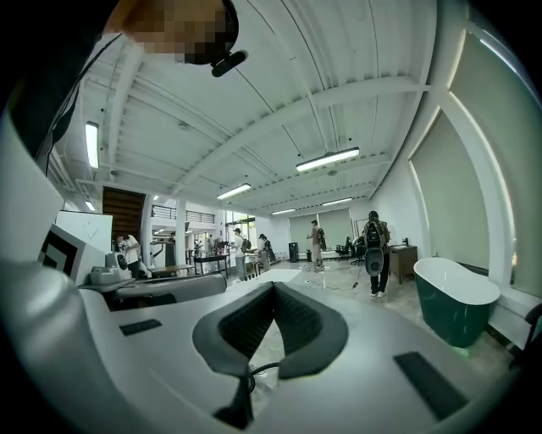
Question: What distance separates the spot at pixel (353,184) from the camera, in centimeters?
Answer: 404.1 centimeters

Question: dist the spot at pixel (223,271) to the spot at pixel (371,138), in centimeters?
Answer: 565.0 centimeters

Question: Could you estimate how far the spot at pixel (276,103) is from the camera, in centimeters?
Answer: 134.2 centimeters

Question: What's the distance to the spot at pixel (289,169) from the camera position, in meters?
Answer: 2.982 meters

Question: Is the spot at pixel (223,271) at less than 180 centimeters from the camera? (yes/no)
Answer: No

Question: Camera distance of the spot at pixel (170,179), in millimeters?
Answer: 2727 millimeters

